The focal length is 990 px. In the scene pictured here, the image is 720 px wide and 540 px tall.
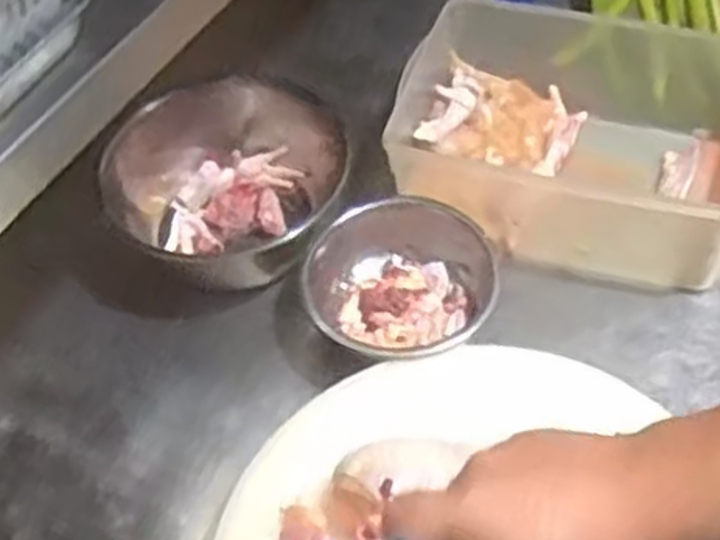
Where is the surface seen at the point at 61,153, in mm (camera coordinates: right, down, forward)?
(-267, -104, 901)

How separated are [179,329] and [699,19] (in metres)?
0.643

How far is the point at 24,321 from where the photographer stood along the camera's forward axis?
2.849 ft

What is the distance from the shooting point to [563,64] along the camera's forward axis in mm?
993

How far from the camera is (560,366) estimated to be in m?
0.760

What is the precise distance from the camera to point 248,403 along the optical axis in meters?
0.840

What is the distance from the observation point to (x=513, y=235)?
88.3cm

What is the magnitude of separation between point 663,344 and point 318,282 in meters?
0.305

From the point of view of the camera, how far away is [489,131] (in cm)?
95.0

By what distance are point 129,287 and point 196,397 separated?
12.9 cm

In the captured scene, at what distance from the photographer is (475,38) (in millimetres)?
982

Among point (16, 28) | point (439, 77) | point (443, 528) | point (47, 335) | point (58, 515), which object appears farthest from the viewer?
point (439, 77)

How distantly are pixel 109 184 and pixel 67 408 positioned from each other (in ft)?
0.687

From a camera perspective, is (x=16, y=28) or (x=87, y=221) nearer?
(x=16, y=28)

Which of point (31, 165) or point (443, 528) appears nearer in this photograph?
point (443, 528)

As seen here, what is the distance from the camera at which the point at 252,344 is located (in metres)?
0.867

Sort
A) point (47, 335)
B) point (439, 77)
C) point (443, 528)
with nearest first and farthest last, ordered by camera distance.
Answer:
point (443, 528), point (47, 335), point (439, 77)

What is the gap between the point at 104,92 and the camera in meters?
0.921

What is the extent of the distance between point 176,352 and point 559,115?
433 millimetres

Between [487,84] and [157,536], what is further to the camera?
[487,84]

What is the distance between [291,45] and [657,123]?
0.391 meters

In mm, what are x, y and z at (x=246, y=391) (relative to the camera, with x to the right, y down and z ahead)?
(-96, 103, 847)

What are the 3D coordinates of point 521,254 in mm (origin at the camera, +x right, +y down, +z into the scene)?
(148, -14, 897)
